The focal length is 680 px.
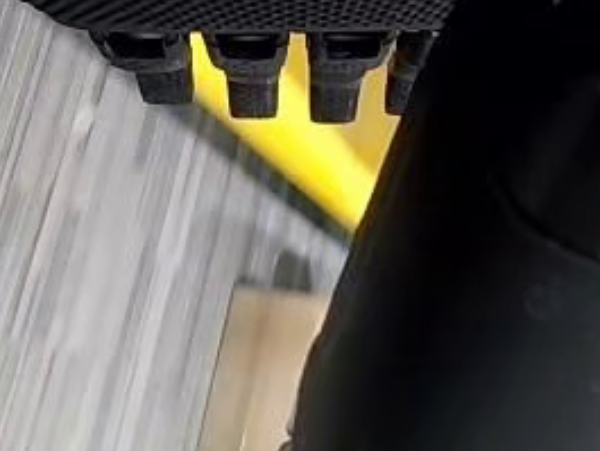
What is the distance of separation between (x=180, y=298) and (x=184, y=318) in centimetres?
4.8

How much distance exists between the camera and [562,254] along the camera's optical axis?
0.203 ft

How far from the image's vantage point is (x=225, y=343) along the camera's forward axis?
132.6cm

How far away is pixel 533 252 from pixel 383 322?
2.0 cm

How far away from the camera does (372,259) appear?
78 mm

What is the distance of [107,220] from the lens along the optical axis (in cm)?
104.8

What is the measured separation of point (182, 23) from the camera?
108 millimetres

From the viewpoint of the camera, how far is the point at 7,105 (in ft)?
2.771

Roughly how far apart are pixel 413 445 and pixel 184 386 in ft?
4.223

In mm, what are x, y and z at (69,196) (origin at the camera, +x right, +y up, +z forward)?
(-326, 41, 965)

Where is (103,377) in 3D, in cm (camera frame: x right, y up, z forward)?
(-30.8, -23.6, 109.2)

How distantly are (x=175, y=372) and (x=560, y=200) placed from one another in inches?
50.28

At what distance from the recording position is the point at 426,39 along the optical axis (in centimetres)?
14.8

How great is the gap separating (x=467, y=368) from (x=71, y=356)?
3.381 feet

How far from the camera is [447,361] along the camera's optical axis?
0.234 ft

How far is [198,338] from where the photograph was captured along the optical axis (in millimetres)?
1335

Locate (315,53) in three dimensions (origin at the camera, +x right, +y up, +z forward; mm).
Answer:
(4, 42, 166)

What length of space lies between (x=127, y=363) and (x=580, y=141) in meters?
1.153
